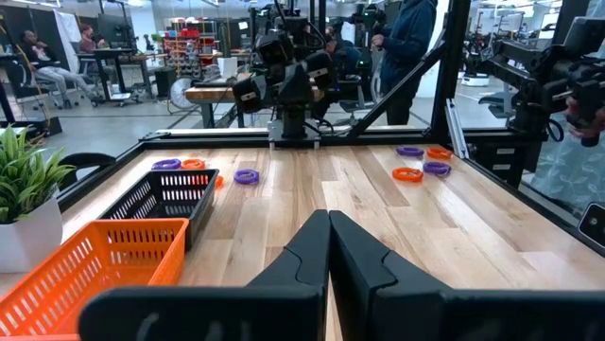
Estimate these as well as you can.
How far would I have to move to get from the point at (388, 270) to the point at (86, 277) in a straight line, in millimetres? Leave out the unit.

370

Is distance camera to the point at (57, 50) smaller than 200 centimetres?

No.

